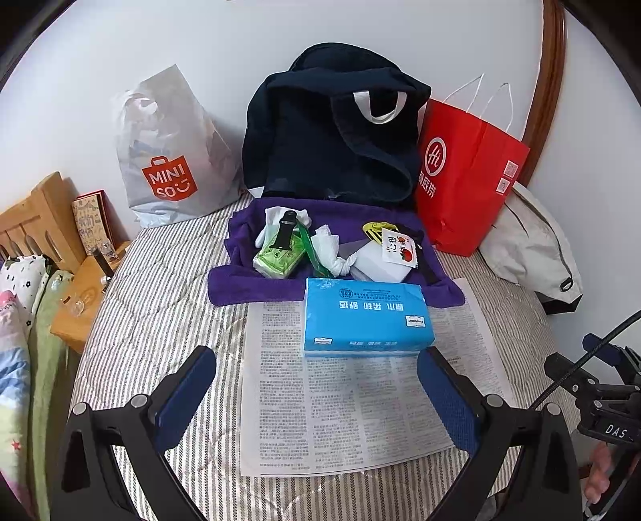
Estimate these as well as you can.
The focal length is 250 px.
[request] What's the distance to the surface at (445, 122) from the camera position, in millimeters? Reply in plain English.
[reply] The depth of the surface at (445, 122) is 361 mm.
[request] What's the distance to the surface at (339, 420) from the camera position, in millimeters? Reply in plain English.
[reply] The depth of the surface at (339, 420) is 244 mm.
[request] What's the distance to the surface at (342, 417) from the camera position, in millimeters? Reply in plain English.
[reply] The depth of the surface at (342, 417) is 246 mm.
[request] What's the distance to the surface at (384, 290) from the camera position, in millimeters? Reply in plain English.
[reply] The depth of the surface at (384, 290) is 299 mm.
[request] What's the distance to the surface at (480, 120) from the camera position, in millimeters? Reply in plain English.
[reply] The depth of the surface at (480, 120) is 269 mm.
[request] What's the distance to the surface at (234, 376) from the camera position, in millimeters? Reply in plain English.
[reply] The depth of the surface at (234, 376) is 269 mm.
